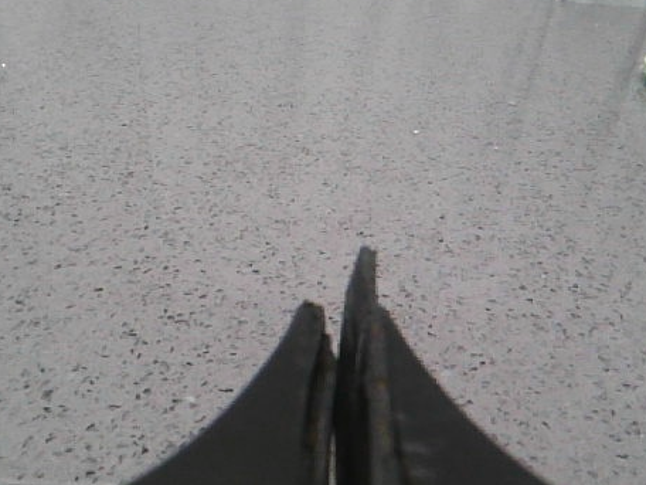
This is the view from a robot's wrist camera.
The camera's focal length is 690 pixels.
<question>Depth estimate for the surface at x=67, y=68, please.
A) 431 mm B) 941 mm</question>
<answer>A</answer>
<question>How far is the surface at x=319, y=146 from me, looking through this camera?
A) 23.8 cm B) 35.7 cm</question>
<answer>B</answer>
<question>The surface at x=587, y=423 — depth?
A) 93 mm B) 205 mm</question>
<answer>B</answer>
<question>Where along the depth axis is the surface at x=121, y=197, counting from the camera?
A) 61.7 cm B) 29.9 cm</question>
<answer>B</answer>
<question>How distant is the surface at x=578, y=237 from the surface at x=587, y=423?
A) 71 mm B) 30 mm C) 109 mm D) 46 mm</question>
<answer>C</answer>
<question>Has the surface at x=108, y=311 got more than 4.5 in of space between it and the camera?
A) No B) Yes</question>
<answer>B</answer>
